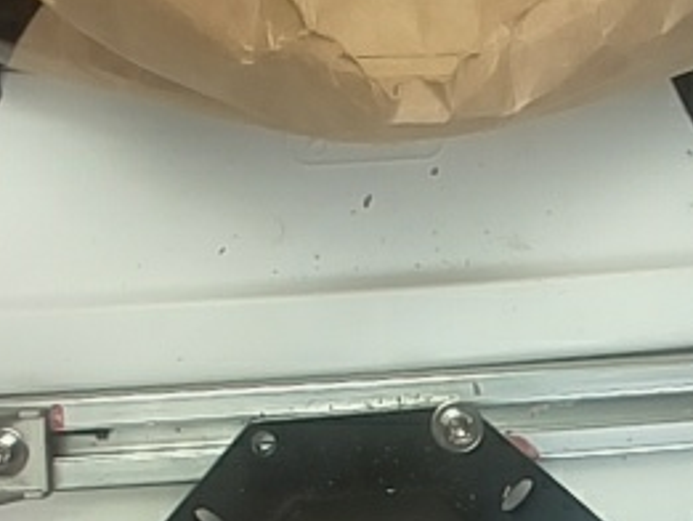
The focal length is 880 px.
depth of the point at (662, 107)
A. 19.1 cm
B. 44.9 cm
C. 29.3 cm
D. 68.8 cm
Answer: C
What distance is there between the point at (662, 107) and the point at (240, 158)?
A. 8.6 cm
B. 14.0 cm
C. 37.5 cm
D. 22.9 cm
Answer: B
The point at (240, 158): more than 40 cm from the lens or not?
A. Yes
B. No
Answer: B
